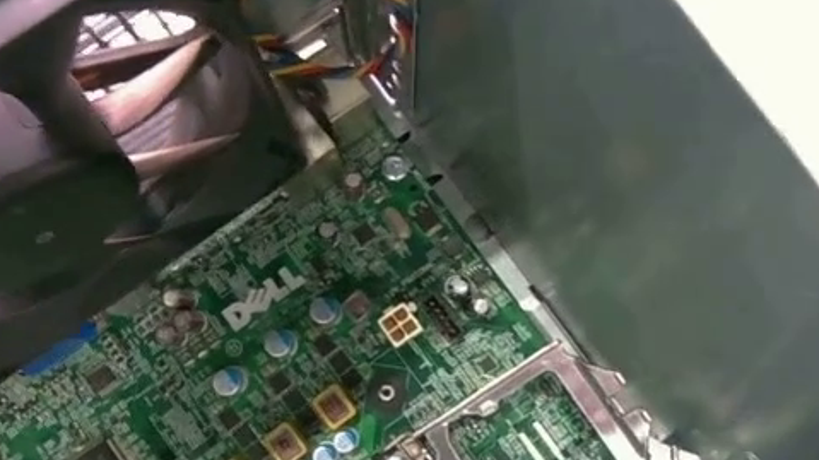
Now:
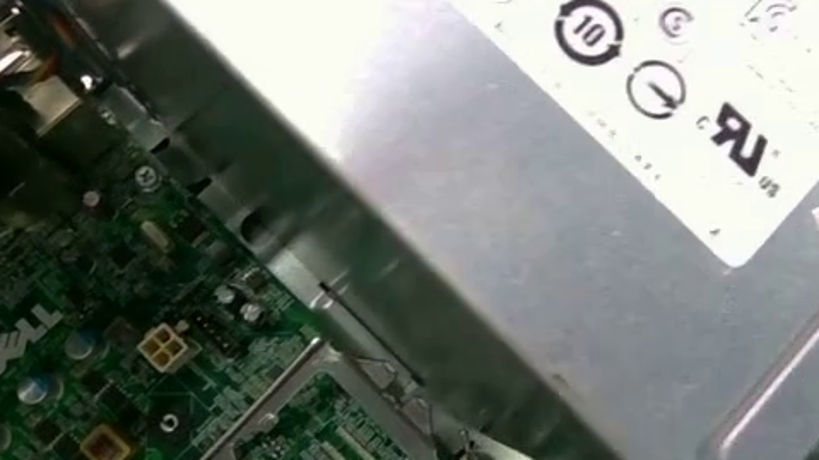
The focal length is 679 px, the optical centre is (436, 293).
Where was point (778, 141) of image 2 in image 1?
out of view
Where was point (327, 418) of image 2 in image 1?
[526, 411]
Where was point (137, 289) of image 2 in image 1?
[372, 267]
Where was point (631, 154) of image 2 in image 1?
out of view
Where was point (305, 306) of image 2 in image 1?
[518, 306]
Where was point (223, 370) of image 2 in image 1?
[439, 352]
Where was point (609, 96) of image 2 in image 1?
out of view
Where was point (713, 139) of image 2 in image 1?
out of view
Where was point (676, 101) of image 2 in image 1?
out of view
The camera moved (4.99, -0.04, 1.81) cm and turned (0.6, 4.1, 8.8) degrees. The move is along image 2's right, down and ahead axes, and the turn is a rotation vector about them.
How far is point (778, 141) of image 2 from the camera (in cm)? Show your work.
Match in image 1: out of view, so can't triangulate
Depth by eye ≈ 6.3 cm
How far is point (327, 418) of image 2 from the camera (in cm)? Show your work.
Match in image 1: (526, 411)
Lens distortion: small
Corrected for the turn = (526, 411) rotated by (-0.6, -4.1, -8.8) degrees = (495, 406)
Parallax in x = 495 - 327 = 168 px
Pixels from centre = 495 - 436 = 59 px
Depth = (focal length · move right - pixels from centre · move ahead) / parallax = (679 · 4.99 - 59 · 1.81) / 168 = (3388.21 - 106.79) / 168 = 3281.42 / 168 = 19.5 cm
